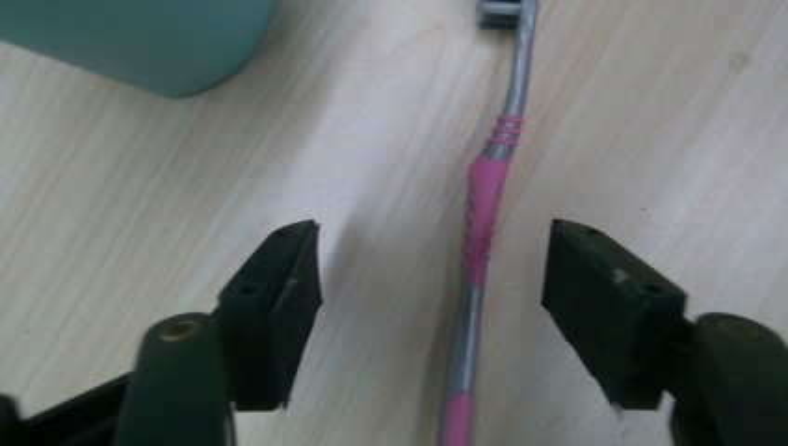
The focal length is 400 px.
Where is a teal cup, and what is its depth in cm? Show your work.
Location: (168, 45)
Edge pixels: (28, 48), (253, 48)
Apparent size = 253 − 28 = 225 px
True size ≈ 5.5 cm
Distance = focal length × true size ÷ apparent size = 400 × 5.5 ÷ 225 = 9.8 cm
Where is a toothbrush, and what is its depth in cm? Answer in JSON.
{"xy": [482, 205], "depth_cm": 11.6}
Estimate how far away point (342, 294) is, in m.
0.13
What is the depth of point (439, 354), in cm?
12.9
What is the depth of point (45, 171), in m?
0.13
